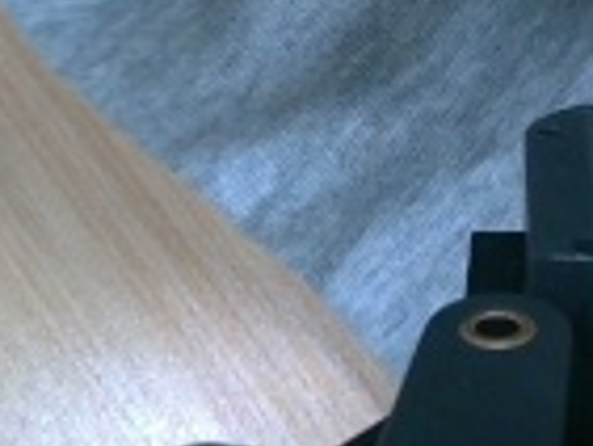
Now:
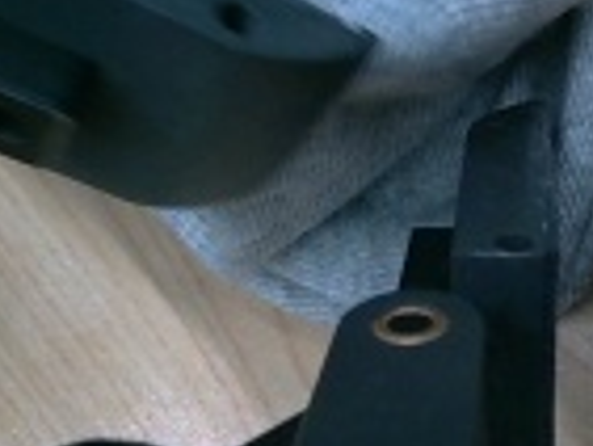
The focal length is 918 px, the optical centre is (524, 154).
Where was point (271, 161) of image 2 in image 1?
moved
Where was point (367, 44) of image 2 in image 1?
moved
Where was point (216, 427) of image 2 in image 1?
out of view
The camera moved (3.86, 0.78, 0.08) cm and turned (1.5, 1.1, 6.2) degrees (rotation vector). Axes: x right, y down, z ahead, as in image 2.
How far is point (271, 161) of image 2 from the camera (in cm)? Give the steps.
Same point in image 1: it moved, so can't triangulate
Depth: about 8.1 cm
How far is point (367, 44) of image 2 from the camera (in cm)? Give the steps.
Same point in image 1: it moved, so can't triangulate
Depth: about 7.2 cm
